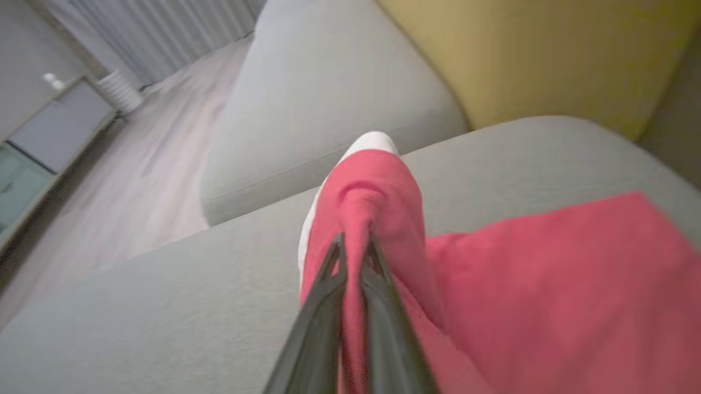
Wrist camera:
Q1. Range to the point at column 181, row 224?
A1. 45 in

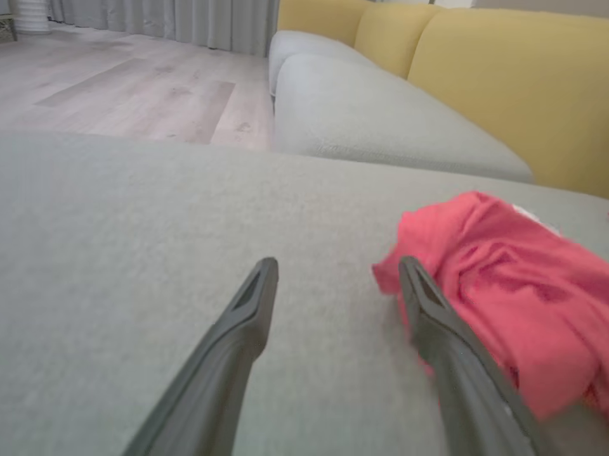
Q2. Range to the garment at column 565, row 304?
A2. 5 in

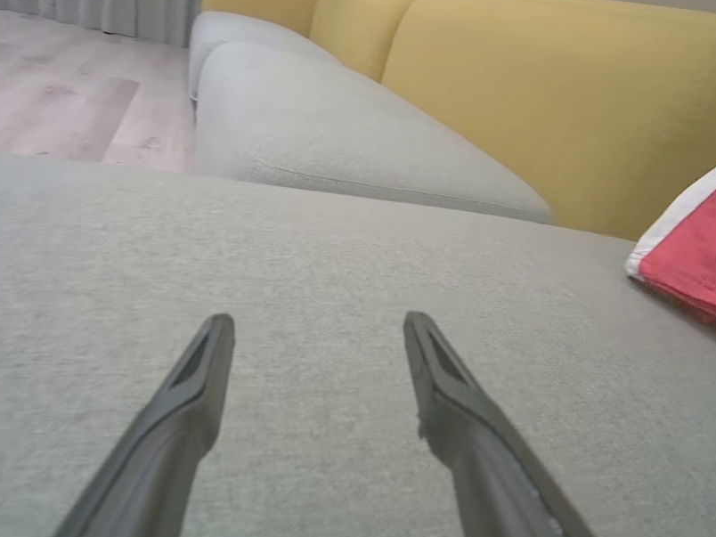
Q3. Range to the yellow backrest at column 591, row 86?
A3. 32 in

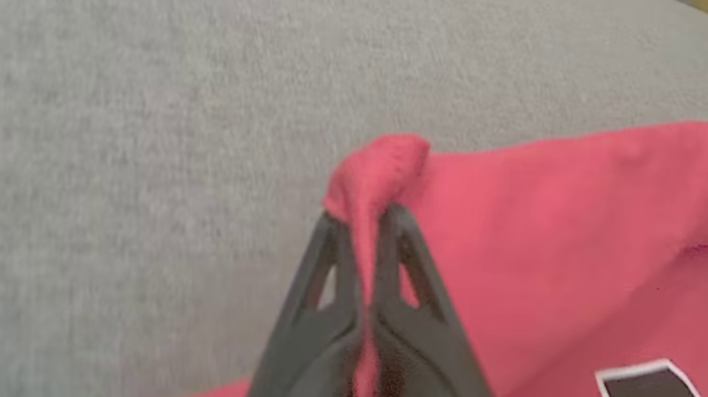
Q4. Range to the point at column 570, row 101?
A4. 11 in

